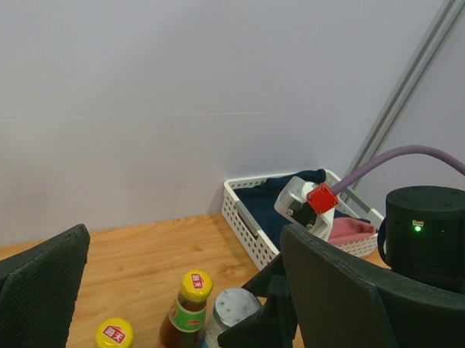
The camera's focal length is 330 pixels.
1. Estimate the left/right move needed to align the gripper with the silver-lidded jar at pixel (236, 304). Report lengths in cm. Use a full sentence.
The lateral shift required before the jaws line up with the silver-lidded jar at pixel (236, 304) is 5.5 cm to the right.
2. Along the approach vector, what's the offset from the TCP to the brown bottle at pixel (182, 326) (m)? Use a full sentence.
The remaining forward travel before the fingers are even with the brown bottle at pixel (182, 326) is 0.031 m.
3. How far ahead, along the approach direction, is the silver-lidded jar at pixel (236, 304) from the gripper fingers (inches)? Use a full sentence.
Along where the gripper points, the separation between its tips and the silver-lidded jar at pixel (236, 304) is 2.2 in.
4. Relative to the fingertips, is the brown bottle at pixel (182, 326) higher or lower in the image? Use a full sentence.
The brown bottle at pixel (182, 326) is lower in the image.
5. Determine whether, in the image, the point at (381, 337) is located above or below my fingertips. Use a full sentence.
The point at (381, 337) appears below the fingertips in the image.
